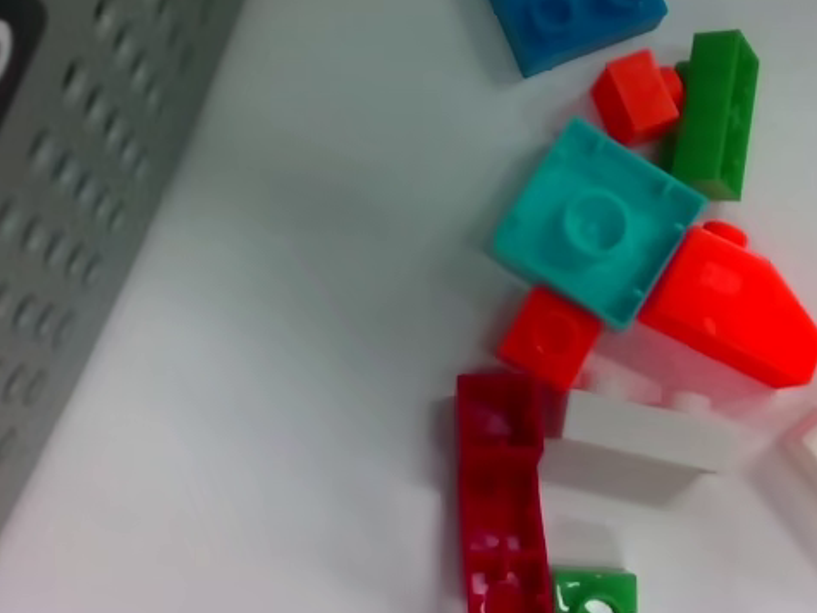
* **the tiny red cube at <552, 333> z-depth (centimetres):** 20.3
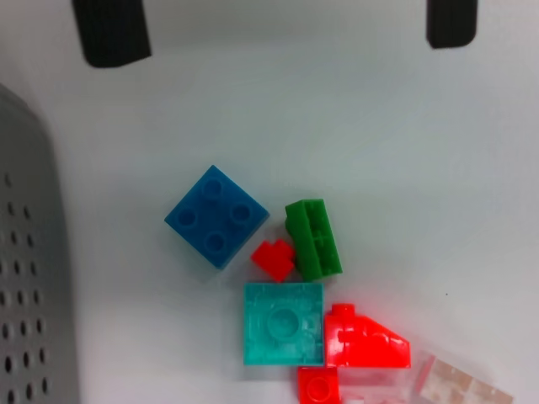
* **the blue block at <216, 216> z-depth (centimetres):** 20.6
